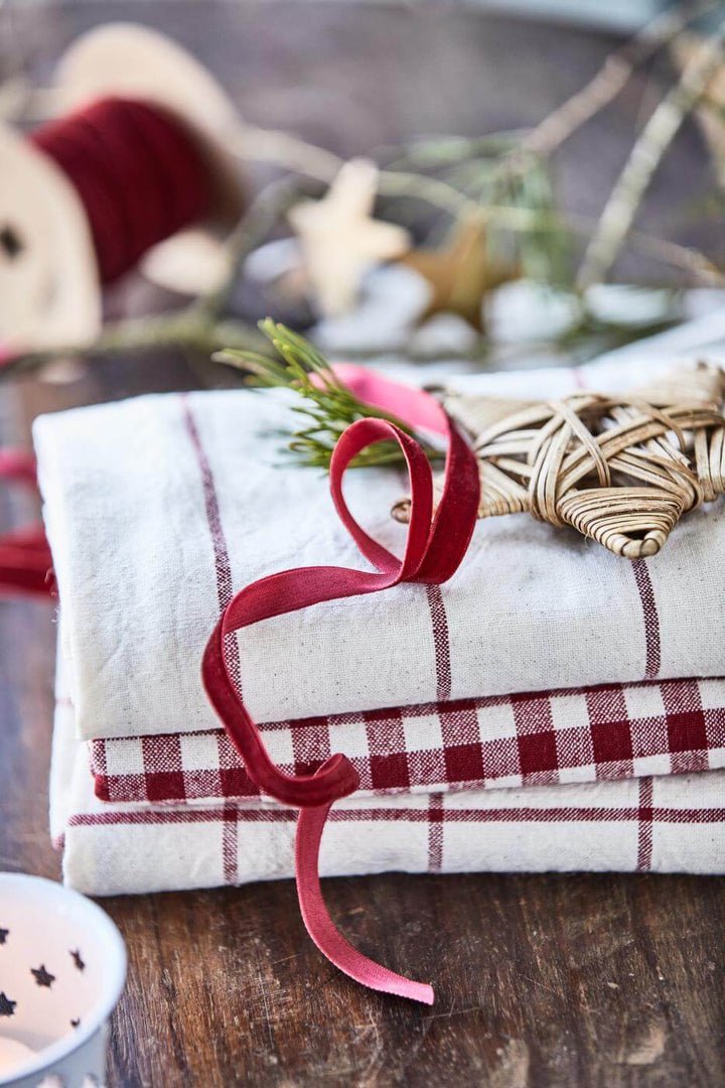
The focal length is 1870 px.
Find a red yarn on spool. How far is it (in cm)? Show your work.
Pixel: (131, 176)
Edge pixels: (85, 109), (169, 235)
Span in the image = sqrt((169 - 85)^2 + (235 - 109)^2) = 151 px
Real span ≈ 7.3 cm
Distance = focal length * real span / span in the image = 1870 * 7.3 / 151 = 90.4 cm
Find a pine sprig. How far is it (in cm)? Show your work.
Pixel: (315, 398)
Edge pixels: (224, 351), (398, 463)
Span in the image = sqrt((398 - 224)^2 + (463 - 351)^2) = 207 px
Real span ≈ 6.7 cm
Distance = focal length * real span / span in the image = 1870 * 6.7 / 207 = 60.5 cm
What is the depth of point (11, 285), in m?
0.84
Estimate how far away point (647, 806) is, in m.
0.57
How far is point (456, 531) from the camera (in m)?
0.54
